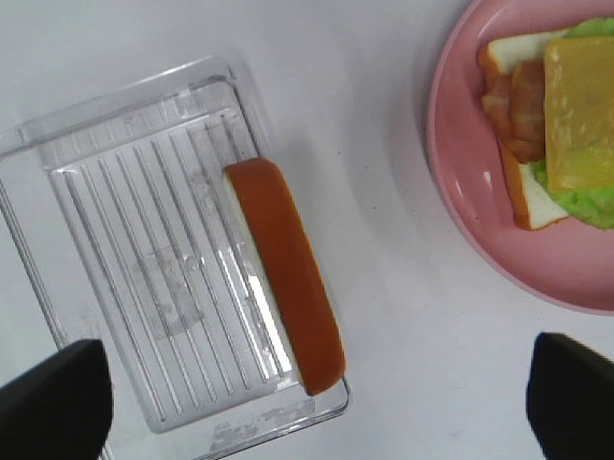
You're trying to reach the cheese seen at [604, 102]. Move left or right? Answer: Right
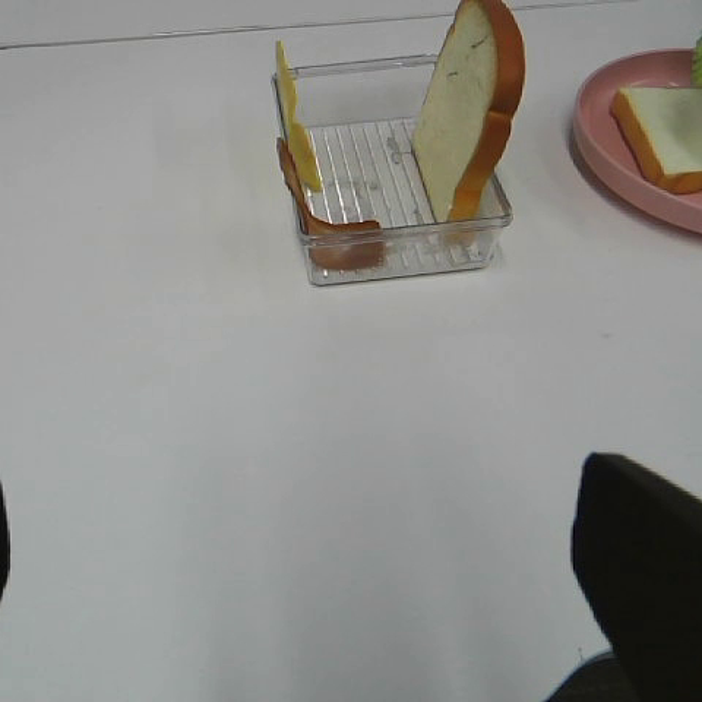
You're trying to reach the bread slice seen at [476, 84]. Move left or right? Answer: Right
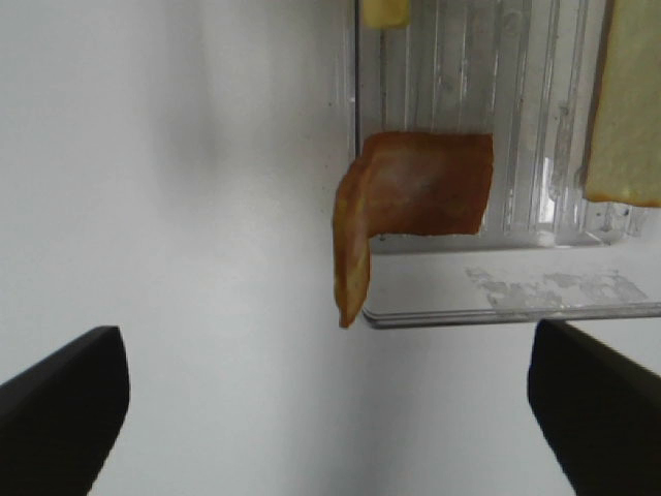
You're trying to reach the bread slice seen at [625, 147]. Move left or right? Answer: Right
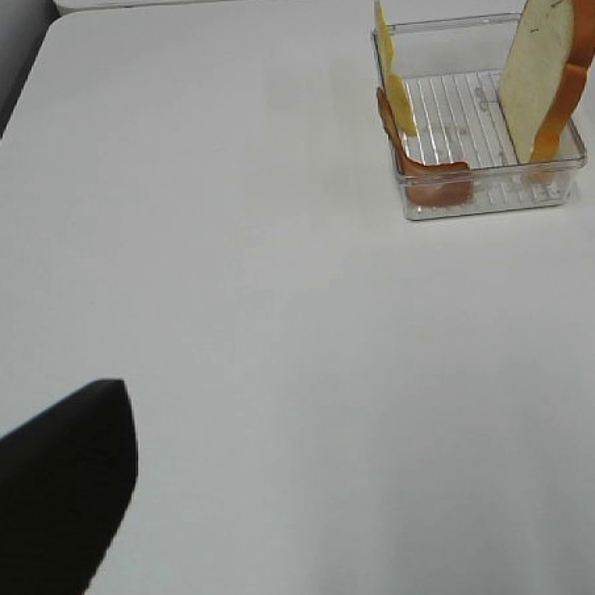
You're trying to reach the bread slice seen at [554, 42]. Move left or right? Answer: Right
